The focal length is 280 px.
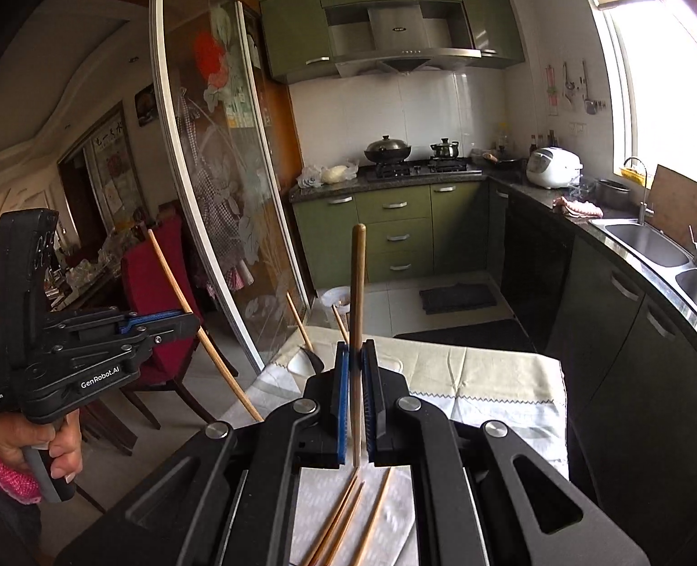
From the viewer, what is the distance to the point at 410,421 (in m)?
0.071

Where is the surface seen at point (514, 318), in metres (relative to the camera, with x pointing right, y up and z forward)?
(1.004, -0.216, 1.471)

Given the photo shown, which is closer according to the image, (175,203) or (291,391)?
(291,391)

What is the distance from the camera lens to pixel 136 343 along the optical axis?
13.0 cm

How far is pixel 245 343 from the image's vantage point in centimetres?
101.1

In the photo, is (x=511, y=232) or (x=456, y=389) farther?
(x=511, y=232)

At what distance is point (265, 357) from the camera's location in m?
1.182

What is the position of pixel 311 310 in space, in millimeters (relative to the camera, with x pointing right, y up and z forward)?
(-260, -196, 1967)

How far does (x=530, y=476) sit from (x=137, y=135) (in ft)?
10.637

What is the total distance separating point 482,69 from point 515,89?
1.035 feet

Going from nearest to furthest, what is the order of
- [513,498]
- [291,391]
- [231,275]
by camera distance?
[513,498] → [291,391] → [231,275]

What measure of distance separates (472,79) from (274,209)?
1.807 meters

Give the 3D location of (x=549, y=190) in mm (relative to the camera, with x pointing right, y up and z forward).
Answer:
(1027, 478, 1103)

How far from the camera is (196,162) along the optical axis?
0.789 metres

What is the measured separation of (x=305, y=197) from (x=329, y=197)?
5.92 inches

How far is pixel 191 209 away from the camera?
29.25 inches

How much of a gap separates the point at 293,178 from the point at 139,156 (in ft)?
5.955

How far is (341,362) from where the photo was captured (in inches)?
4.23

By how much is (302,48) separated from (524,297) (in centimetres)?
199.9

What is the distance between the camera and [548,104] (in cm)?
119.4

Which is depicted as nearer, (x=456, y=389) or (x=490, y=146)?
(x=456, y=389)

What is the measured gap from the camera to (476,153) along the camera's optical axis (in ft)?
6.031

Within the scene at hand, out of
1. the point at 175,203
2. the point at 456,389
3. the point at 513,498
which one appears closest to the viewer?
the point at 513,498
